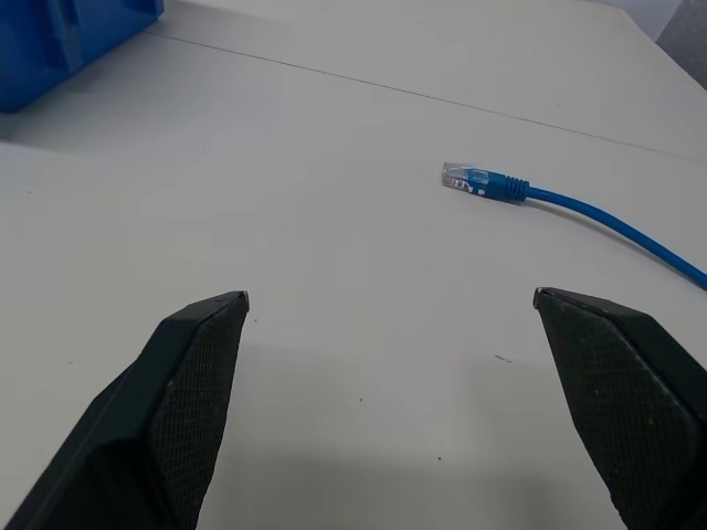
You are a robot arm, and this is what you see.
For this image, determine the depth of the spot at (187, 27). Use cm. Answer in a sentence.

The estimated depth of the spot at (187, 27) from the camera is 29.8cm.

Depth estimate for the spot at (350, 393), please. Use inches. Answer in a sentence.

In camera coordinates, the spot at (350, 393) has a depth of 5.1in.

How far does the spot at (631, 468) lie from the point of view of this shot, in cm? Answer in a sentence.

Measured from the camera, the spot at (631, 468) is 6.7cm away.

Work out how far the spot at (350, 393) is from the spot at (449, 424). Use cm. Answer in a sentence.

A string stretched from the spot at (350, 393) to the spot at (449, 424) would measure 3.0cm.

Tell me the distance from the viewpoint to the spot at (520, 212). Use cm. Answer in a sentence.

From where the picture was taken, the spot at (520, 212) is about 21.3cm away.

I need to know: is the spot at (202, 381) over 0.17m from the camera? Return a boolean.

False

